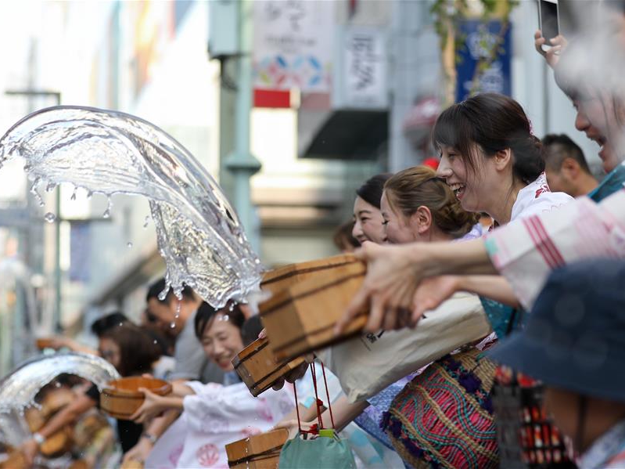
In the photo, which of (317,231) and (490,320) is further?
(317,231)

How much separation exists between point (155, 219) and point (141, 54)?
4841 cm

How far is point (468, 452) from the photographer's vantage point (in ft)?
21.3

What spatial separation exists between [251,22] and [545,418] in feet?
43.1

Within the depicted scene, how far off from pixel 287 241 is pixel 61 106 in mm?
43063

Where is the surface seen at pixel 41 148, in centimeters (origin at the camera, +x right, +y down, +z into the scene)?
(-89, -28, 763)

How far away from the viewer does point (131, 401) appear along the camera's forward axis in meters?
10.7

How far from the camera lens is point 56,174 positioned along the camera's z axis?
777 centimetres

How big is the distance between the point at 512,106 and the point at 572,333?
3.14 meters

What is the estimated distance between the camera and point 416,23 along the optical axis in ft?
120

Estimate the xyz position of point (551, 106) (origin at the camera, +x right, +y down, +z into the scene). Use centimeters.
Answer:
(192, -103, 1870)

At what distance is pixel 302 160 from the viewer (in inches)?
1987

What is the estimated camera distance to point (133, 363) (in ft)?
47.9

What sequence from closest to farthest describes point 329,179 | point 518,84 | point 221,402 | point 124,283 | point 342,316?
point 342,316 → point 221,402 → point 518,84 → point 329,179 → point 124,283

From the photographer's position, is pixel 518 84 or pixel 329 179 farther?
pixel 329 179

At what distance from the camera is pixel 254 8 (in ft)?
67.2

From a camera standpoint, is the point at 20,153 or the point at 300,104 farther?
the point at 300,104

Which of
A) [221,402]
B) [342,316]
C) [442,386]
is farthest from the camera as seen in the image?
[221,402]

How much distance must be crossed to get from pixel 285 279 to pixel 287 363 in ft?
5.46

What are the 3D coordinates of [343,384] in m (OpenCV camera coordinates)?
(0.08, 0.39, 6.16)

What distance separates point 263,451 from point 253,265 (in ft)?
2.12

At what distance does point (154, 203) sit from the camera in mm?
7830

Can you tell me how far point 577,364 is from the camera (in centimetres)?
402
